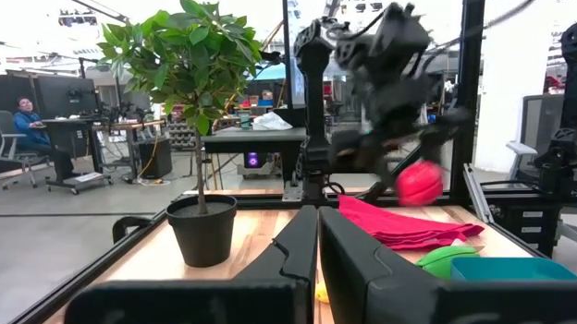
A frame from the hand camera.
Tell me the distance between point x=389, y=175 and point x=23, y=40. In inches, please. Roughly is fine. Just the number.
225
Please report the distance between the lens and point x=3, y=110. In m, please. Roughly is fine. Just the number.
3.72
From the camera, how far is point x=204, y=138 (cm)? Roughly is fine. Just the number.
116
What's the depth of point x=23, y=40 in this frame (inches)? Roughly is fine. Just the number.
166
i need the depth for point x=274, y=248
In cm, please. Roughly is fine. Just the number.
7
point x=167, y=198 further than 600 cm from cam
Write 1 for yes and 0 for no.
0
